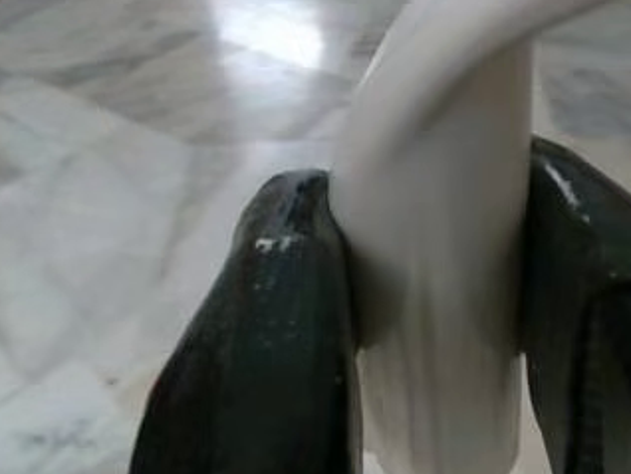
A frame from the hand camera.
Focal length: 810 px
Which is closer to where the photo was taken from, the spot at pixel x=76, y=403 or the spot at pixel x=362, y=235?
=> spot at pixel x=362, y=235
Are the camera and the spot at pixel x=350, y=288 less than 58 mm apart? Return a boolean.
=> False
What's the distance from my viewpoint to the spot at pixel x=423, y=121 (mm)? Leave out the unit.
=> 69
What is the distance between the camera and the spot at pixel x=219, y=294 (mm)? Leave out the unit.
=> 69
